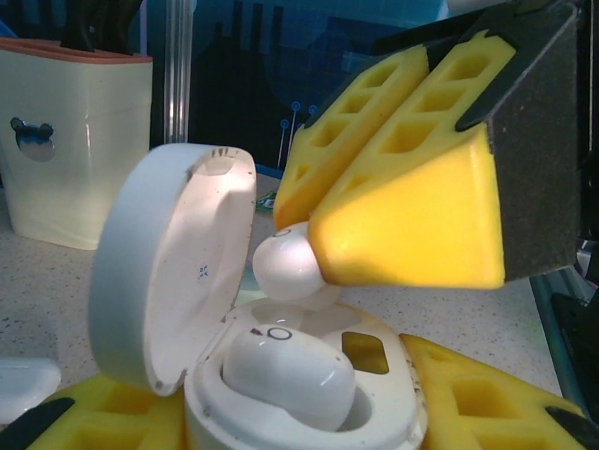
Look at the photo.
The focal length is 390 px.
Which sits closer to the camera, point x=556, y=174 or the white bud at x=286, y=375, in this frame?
white bud at x=286, y=375
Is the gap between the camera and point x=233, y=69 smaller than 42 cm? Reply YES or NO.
NO
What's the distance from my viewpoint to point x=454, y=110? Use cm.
7.6
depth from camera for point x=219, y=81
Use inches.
31.6
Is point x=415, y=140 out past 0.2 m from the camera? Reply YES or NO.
NO
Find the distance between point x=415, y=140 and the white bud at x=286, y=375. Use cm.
5.4
